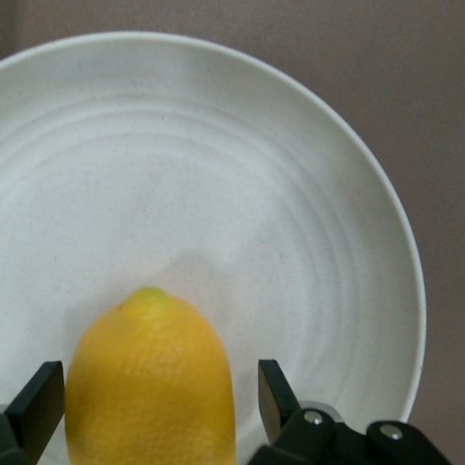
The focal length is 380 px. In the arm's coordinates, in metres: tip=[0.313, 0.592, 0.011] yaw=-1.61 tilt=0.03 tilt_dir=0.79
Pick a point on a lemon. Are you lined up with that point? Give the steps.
Lemon: pixel (151, 383)
Going straight down, the gripper lands at: (160, 370)
Error right in the picture ≈ 0.000 m
Error up in the picture ≈ 0.015 m (measured in the arm's xy plane; from this camera angle, the point appears below the landing spot)
Picture right, in the arm's axes = (cos(yaw), sin(yaw)) = (cos(-1.61), sin(-1.61)) = (-0.039, -0.999)
Picture up, in the arm's axes = (-sin(yaw), cos(yaw)) = (0.999, -0.039)
Move = error right · picture right + error up · picture up = 0.000 · (-0.039, -0.999) + 0.015 · (0.999, -0.039) = (0.015, -0.001) m
Target = tip + move = (0.313, 0.592) + (0.015, -0.001) = (0.328, 0.591) m
Length of the move = √(0.015² + (-0.001)²) = 0.015 m
Lined up (within 0.02 m)? 0.015 < 0.02, so yes
